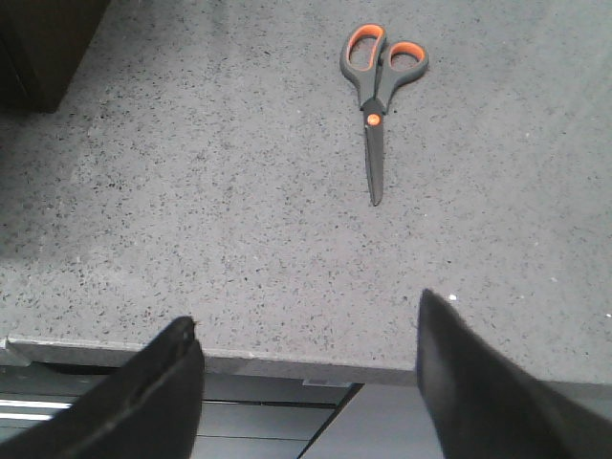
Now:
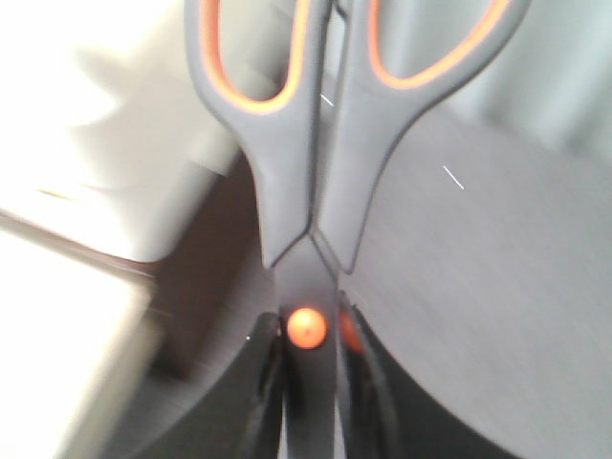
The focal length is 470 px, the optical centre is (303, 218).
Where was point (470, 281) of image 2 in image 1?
out of view
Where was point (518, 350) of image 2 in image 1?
[415, 38]
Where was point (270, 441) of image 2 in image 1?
on the gripper
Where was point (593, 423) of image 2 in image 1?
[498, 78]
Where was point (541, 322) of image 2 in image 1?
[431, 16]
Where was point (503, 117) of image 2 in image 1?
out of view
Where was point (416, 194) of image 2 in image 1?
out of view
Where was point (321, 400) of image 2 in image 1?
moved
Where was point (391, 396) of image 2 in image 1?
on the gripper
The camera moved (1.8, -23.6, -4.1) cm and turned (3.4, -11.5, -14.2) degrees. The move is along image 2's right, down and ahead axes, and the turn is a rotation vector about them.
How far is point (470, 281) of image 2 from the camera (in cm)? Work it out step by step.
In image 1: out of view, so can't triangulate
Depth by eye ≈ 51.4 cm
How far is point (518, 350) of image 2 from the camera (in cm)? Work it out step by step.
In image 1: (415, 38)
Lens distortion: small
With the camera's turn undone = (415, 38) rotated by (-3.4, 11.5, 14.2) degrees = (558, 103)
Disparity in y = 103 − 350 = -247 px
Pixels from centre = 103 − 218 = -115 px
Depth = (focal length × move down − pixels from centre × move ahead) ÷ disparity = (470 × (-23.6) − (-115) × (-4.1)) ÷ (-247) = (-11092 − 471.5) ÷ (-247) = -11563.5 ÷ (-247) = 46.8 cm
